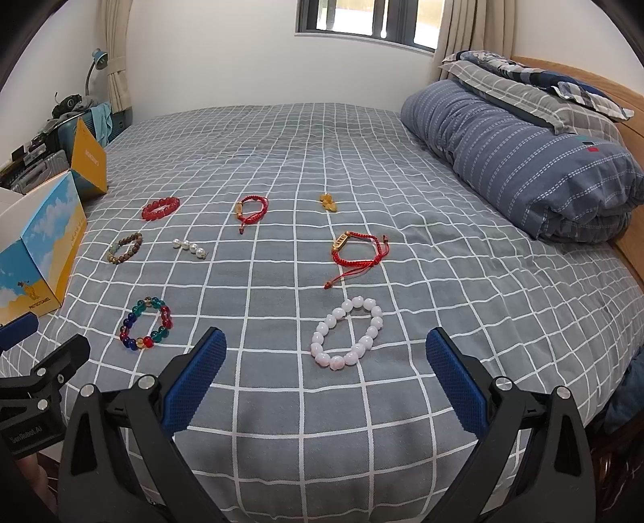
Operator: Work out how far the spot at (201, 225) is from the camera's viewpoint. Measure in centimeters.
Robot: roughly 31.4 centimeters
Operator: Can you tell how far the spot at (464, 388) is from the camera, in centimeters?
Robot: roughly 7.0 centimeters
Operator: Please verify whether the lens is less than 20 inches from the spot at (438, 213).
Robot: yep
